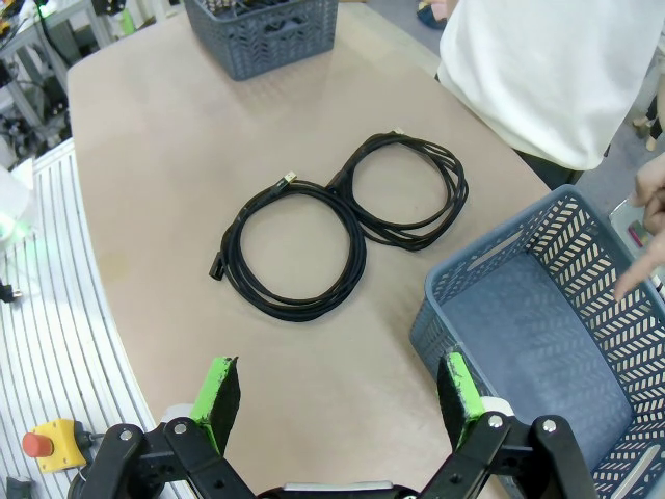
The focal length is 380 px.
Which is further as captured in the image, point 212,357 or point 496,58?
point 496,58

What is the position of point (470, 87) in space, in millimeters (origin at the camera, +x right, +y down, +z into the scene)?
(217, -269, 525)

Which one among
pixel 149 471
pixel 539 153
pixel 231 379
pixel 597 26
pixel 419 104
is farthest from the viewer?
pixel 419 104

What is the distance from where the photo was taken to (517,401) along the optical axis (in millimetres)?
357

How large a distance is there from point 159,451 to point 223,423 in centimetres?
2.9

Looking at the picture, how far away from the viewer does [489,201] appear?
1.556ft

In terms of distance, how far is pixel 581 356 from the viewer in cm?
37.6

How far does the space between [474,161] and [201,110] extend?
42.8 centimetres

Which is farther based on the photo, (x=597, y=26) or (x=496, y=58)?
(x=496, y=58)

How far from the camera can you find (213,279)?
0.420 meters

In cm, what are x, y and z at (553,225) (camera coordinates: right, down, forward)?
(25.4, -3.8, 38.1)

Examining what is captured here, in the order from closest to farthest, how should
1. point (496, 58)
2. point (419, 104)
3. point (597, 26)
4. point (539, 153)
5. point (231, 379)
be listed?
point (231, 379)
point (597, 26)
point (496, 58)
point (539, 153)
point (419, 104)

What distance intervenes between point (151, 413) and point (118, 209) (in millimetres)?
279

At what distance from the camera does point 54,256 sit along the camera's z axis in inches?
22.67

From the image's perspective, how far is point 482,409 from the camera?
0.099 metres

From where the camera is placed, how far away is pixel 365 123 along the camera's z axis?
1.746 feet

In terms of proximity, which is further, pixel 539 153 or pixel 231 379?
pixel 539 153

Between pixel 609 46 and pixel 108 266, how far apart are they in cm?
69.8

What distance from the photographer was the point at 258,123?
20.89 inches

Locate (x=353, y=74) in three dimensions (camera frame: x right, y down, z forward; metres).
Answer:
(0.036, -0.313, 0.589)

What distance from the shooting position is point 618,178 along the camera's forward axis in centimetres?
159.9

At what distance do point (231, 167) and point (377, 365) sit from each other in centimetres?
31.9

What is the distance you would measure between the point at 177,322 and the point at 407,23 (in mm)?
2544
